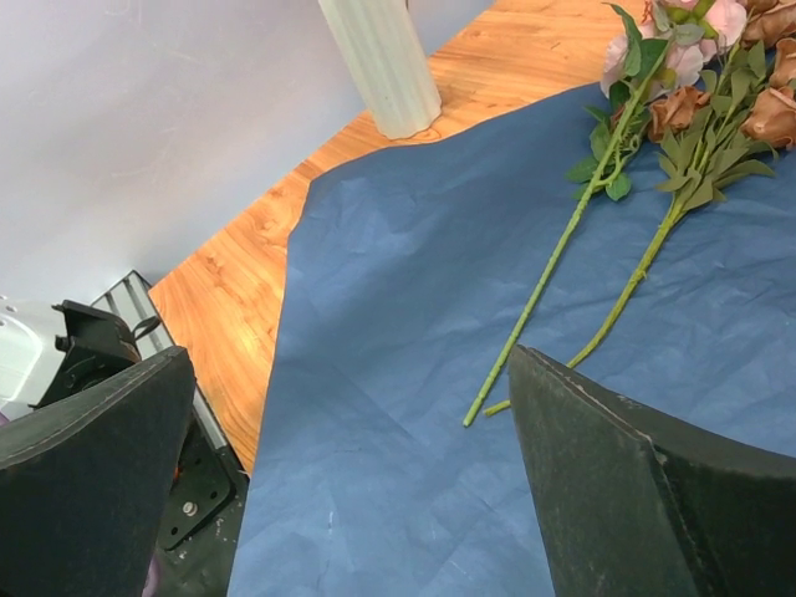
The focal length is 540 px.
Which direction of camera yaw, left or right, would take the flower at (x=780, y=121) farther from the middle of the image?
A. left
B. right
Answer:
A. left
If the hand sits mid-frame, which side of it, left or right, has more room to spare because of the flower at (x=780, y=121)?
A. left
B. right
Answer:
A. left
